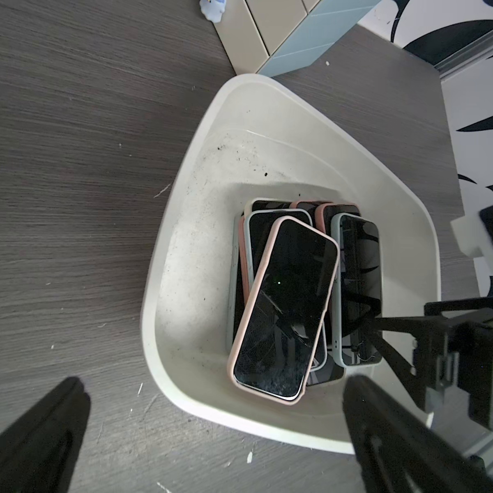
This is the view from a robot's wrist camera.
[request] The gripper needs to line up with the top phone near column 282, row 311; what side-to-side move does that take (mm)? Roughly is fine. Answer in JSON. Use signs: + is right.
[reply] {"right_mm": 66}
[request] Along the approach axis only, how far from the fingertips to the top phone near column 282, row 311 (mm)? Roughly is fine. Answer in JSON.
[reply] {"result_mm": 127}
